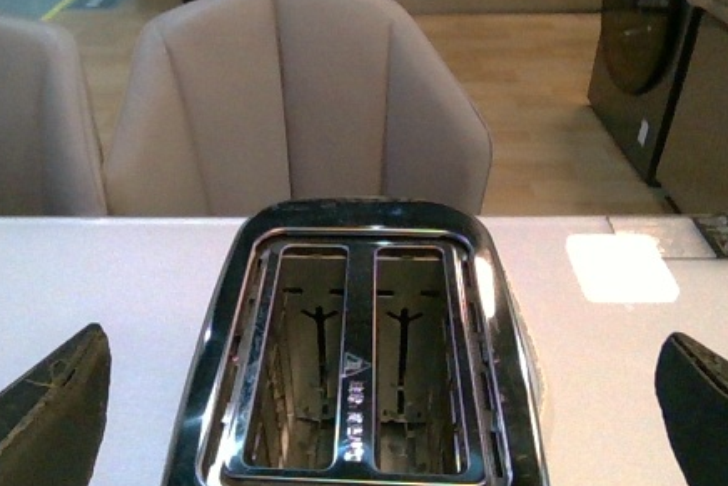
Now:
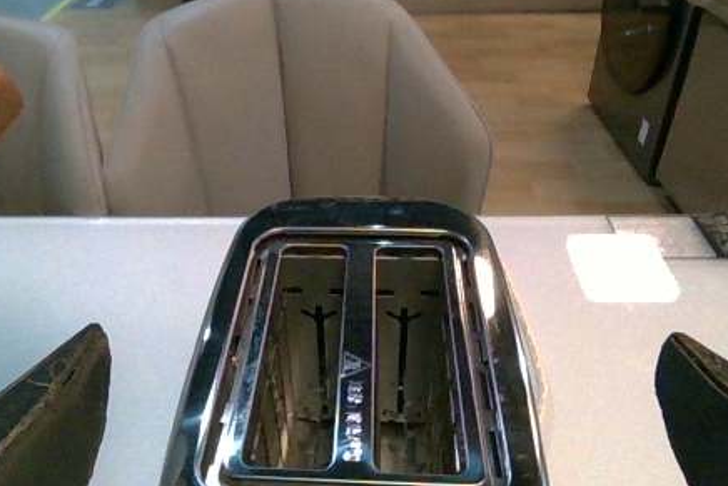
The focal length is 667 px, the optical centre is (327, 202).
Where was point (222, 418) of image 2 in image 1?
moved
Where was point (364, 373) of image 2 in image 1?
moved
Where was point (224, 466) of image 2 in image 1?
moved
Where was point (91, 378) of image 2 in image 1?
on the gripper
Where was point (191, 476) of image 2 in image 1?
moved
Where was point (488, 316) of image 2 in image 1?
moved
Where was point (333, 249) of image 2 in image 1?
moved
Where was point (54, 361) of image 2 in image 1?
on the gripper
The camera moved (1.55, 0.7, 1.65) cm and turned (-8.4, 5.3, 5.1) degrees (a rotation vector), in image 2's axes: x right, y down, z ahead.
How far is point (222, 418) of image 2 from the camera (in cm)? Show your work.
In image 1: it moved, so can't triangulate
Depth ~ 24.3 cm
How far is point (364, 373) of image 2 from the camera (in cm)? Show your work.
In image 1: it moved, so can't triangulate
Depth ~ 26.2 cm
